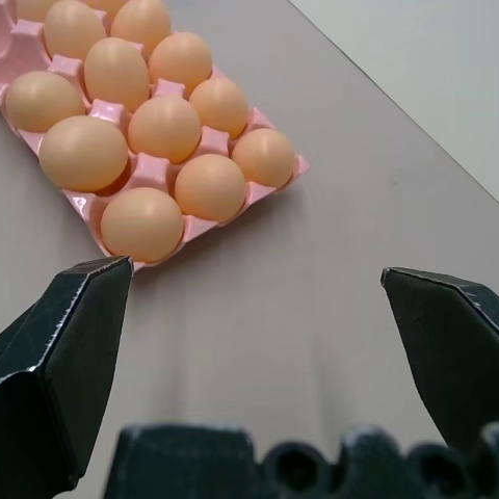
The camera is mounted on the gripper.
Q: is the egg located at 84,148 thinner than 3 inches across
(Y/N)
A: Y.
